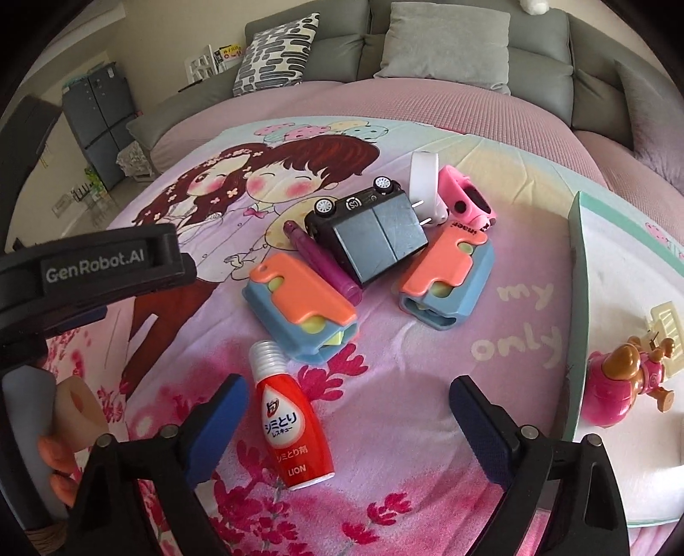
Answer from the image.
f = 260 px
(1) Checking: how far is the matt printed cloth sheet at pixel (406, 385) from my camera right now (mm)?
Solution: Estimated at 121 millimeters.
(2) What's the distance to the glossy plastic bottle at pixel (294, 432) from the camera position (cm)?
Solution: Roughly 9.8 centimeters.
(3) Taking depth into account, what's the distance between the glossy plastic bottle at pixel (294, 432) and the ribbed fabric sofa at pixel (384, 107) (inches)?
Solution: Close to 19.7 inches.
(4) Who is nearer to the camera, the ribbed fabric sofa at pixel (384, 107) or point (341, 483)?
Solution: It looks like point (341, 483) is nearer.
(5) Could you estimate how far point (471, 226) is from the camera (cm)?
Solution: Roughly 15.0 centimeters.
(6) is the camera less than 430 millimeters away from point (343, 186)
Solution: yes
